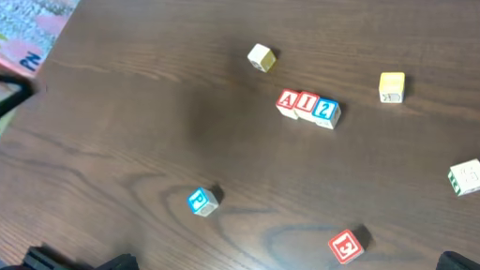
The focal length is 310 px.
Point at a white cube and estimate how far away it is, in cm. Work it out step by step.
Location: (468, 177)
Edge pixels: (463, 163), (473, 192)
Size in the image = sqrt((473 - 463)**2 + (192 - 163)**2) = 31 px
Real size ~ 3.3 cm
Distance from the camera = focal length * real size / size in the image = 310 * 3.3 / 31 = 33.0 cm
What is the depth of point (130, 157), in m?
0.577
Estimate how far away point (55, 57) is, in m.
0.796
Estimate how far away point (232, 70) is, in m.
0.556
